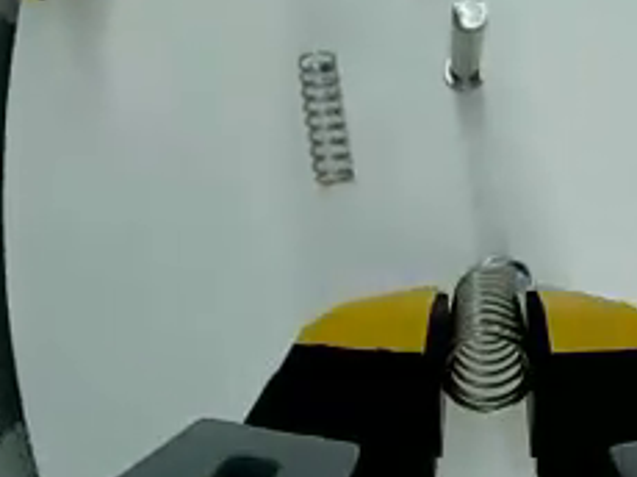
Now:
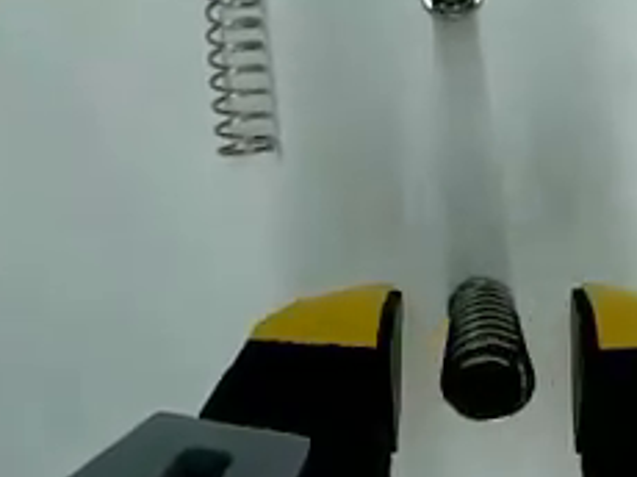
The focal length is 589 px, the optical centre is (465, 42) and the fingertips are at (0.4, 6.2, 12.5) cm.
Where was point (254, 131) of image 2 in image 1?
[339, 167]
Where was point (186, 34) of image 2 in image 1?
[284, 107]
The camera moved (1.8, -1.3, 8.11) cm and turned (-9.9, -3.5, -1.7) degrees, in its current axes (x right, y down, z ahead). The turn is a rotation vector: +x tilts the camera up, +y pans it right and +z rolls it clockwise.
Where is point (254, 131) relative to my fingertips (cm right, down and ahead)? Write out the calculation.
Same point in image 1: (339, 167)
Lens distortion: small
Corrected for the turn = (339, 167) rotated by (9.9, 3.5, 1.7) degrees = (376, 59)
Parallax in x = 376 − 254 = 122 px
Pixels from centre = 376 − 465 = -89 px
Depth = (focal length × move right − pixels from centre × move ahead) ÷ parallax = (589 × 1.8 − (-89) × 8.11) ÷ 122 = (1060.2 − (-721.79)) ÷ 122 = 1781.99 ÷ 122 = 14.6 cm
Right of the camera ≈ -5.5 cm
Down from the camera ≈ 2.3 cm
From the fingertips = (right, down, depth) − fingertips = (-5.5, 2.3, 14.6) − (0.4, 6.2, 12.5) = (-5.9, -3.9, 2.1) cm
Would the fingertips close on that exact spot? no
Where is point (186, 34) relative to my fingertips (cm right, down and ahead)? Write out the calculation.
Same point in image 1: (284, 107)
Lens distortion: too large to triangulate
Depth ≈ 15.5 cm
Right of the camera ≈ -7.9 cm
Down from the camera ≈ -0.2 cm
From the fingertips = (right, down, depth) − fingertips = (-7.9, -0.2, 15.5) − (0.4, 6.2, 12.5) = (-8.3, -6.4, 3.0) cm
Would the fingertips close on that exact spot? no
